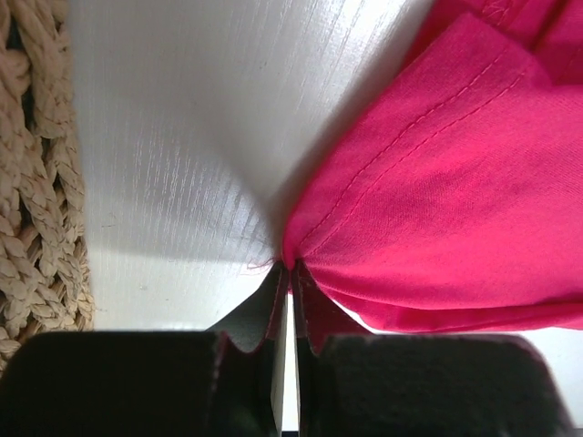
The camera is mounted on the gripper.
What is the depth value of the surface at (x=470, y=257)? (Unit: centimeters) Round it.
Depth: 14 centimetres.

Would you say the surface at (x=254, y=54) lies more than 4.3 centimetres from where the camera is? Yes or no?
yes

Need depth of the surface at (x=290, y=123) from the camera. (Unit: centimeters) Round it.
That's 10 centimetres.

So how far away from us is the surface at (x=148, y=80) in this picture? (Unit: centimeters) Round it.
I'd say 9 centimetres.

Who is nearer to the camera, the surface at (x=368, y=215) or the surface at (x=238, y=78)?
Looks like the surface at (x=238, y=78).

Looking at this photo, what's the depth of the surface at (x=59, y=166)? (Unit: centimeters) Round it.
I'd estimate 9 centimetres.

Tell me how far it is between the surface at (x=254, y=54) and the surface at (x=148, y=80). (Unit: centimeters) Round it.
About 3 centimetres apart.

